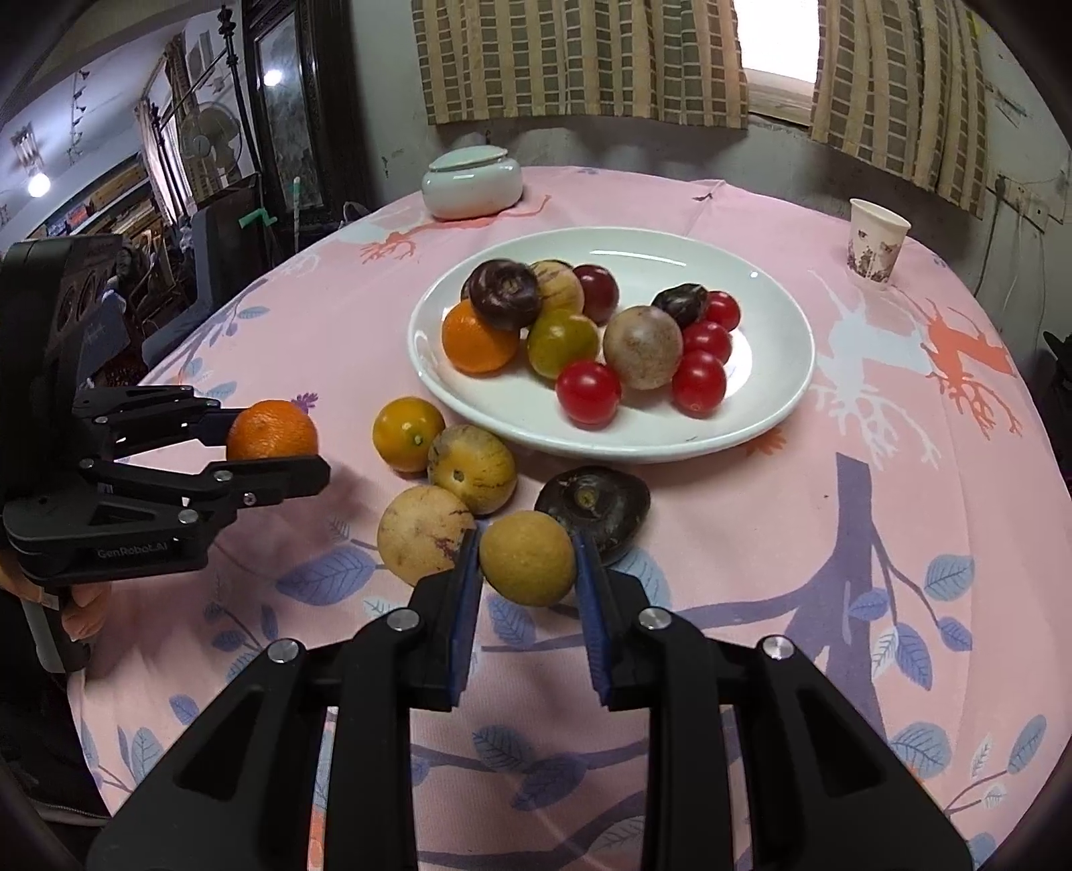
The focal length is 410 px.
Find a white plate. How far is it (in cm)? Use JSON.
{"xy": [772, 361], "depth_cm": 22.0}
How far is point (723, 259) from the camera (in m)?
0.280
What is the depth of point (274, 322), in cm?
34.6
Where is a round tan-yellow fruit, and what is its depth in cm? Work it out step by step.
Location: (526, 555)
Endpoints: (527, 510), (527, 605)
Apparent size = 605 - 510 = 95 px
Physical size ≈ 2.6 cm
Distance from the camera = focal length * physical size / apparent size = 410 * 2.6 / 95 = 11.2 cm
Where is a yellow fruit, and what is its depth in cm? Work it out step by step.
Location: (470, 463)
Endpoints: (435, 439), (511, 494)
Apparent size = sqrt((511 - 435)^2 + (494 - 439)^2) = 94 px
Physical size ≈ 4.1 cm
Distance from the camera = focal length * physical size / apparent size = 410 * 4.1 / 94 = 17.9 cm
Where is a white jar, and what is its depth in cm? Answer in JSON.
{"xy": [467, 183], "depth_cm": 44.1}
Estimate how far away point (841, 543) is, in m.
0.149
